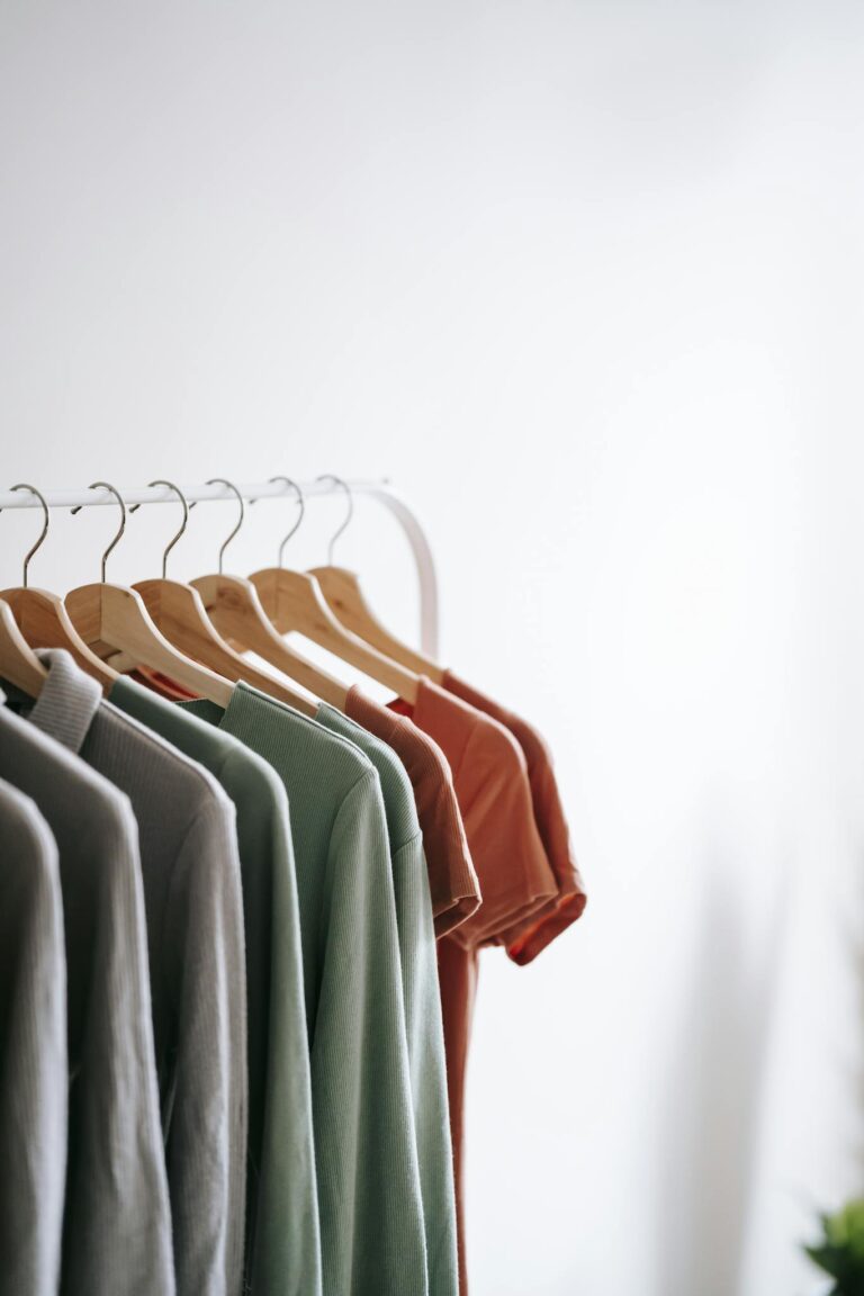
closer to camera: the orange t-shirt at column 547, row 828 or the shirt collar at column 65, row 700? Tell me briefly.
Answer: The shirt collar is closest.
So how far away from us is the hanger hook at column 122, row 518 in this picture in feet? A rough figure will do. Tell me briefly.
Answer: That's 4 ft.
